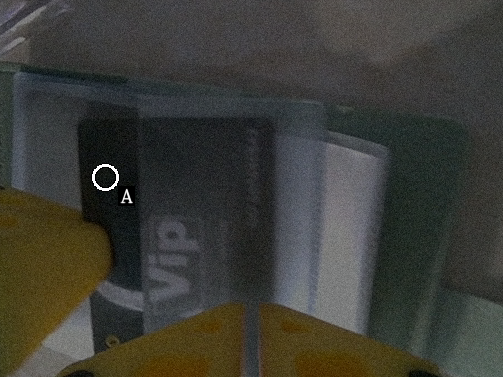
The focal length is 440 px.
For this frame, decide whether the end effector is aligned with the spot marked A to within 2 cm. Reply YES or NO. NO
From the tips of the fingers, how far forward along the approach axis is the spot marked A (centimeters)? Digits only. 4.0
